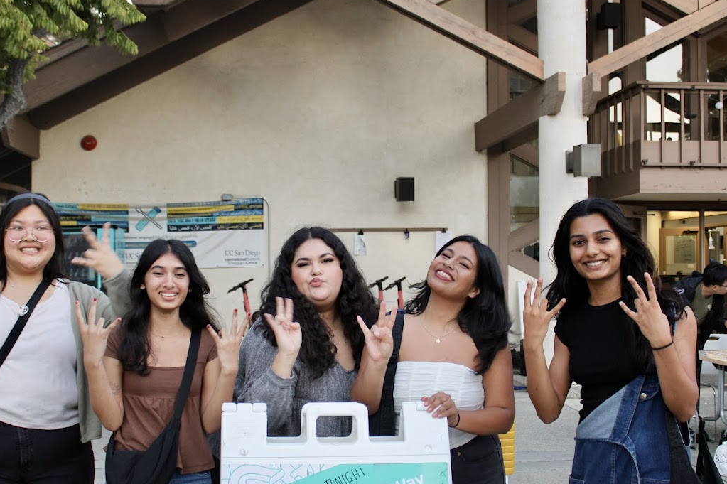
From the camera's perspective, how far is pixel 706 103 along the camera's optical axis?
915 centimetres

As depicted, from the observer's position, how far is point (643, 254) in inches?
86.4

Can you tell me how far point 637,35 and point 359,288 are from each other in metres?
9.72

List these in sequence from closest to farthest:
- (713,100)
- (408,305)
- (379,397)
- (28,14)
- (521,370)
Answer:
(379,397) → (408,305) → (28,14) → (521,370) → (713,100)

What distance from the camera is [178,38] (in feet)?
27.4

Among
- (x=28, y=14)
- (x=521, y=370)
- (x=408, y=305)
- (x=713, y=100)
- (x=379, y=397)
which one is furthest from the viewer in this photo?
(x=713, y=100)

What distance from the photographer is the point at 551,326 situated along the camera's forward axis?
8167mm

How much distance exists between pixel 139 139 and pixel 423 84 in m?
4.05

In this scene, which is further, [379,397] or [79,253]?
[79,253]

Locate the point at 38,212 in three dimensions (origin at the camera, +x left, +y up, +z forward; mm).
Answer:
(1087, 97, 2295)

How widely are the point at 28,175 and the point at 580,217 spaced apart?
12.4m

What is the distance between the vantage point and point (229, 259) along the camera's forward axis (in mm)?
9670

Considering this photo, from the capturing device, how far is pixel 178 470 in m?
2.18

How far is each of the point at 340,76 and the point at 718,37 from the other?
594 centimetres

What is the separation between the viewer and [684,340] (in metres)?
2.07

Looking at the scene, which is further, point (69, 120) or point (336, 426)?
point (69, 120)

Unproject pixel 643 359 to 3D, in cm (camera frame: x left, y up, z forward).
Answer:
(-83, -35, 207)

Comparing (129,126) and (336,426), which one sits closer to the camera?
(336,426)

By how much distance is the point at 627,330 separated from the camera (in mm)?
2113

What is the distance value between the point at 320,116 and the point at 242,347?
781cm

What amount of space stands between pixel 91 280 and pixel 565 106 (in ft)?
21.6

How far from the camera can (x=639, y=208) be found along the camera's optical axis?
10.5 meters

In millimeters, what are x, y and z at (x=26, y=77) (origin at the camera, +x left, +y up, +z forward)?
(3172, 1551, 6502)
